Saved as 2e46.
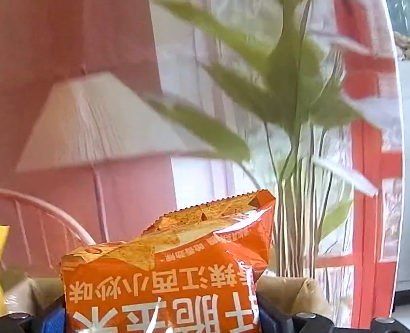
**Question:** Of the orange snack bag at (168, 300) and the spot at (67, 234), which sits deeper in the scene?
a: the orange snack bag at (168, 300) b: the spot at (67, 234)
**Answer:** b

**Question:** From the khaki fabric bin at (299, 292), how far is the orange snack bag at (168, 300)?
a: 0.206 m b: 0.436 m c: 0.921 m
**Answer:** a

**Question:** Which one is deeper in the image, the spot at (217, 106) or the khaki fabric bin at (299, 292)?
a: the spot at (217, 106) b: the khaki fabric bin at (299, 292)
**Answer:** a

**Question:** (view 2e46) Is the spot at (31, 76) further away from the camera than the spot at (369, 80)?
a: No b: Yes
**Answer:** a

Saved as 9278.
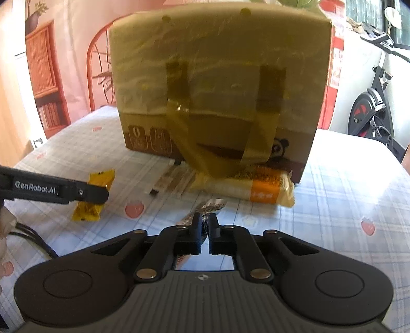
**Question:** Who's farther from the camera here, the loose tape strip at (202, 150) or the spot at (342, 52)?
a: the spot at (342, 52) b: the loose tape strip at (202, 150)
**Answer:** a

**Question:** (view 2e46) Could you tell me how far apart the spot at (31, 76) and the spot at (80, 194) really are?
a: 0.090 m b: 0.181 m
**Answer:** b

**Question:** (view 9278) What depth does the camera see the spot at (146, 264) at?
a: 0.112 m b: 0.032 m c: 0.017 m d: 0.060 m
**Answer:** d

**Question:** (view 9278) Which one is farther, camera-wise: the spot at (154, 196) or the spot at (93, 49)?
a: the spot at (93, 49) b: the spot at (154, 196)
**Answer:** a

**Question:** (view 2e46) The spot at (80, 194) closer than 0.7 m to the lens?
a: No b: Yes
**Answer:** b

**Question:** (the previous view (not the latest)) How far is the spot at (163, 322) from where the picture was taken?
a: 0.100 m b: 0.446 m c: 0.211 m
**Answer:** a

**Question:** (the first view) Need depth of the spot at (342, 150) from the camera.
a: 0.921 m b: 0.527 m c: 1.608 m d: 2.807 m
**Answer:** b

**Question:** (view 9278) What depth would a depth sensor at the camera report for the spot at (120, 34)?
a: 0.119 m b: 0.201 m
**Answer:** b

